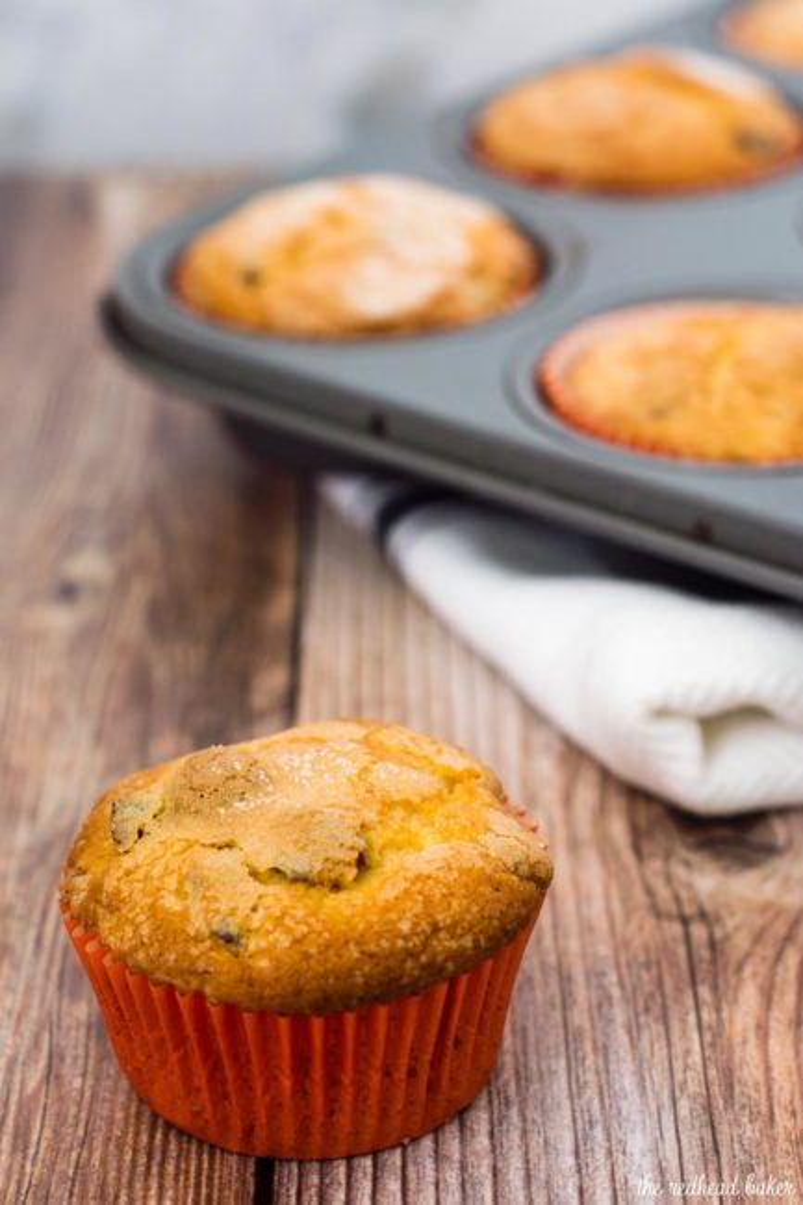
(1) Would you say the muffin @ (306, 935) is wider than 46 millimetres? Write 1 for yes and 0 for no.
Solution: 1
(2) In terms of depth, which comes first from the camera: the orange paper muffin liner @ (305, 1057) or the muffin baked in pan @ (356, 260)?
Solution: The orange paper muffin liner, I think.
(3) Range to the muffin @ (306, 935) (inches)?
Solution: Roughly 15.3 inches.
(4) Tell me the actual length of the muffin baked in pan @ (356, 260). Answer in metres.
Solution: About 0.076 metres.
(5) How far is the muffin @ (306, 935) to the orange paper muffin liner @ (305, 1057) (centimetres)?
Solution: Somewhere around 2.0 centimetres.
